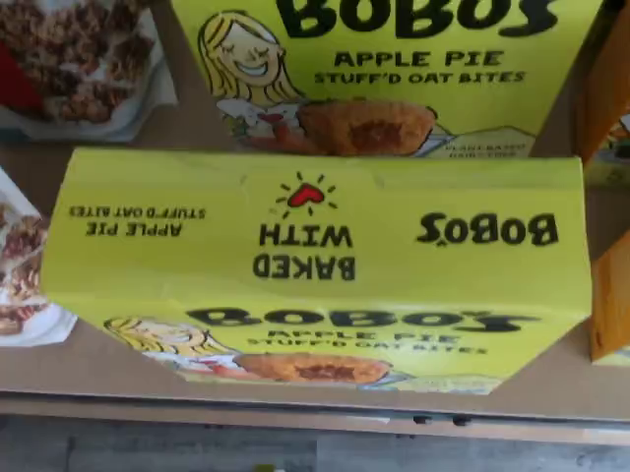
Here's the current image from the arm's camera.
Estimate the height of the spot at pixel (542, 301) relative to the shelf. roughly 15.2 cm
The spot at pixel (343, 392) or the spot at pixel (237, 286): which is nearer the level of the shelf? the spot at pixel (343, 392)
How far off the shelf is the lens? roughly 31.1 cm
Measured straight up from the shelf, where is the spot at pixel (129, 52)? roughly 5.6 cm
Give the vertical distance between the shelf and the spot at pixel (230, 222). roughly 15.4 cm
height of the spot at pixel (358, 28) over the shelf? roughly 12.3 cm
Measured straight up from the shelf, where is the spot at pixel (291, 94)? roughly 8.1 cm
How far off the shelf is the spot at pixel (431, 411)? roughly 0.0 cm
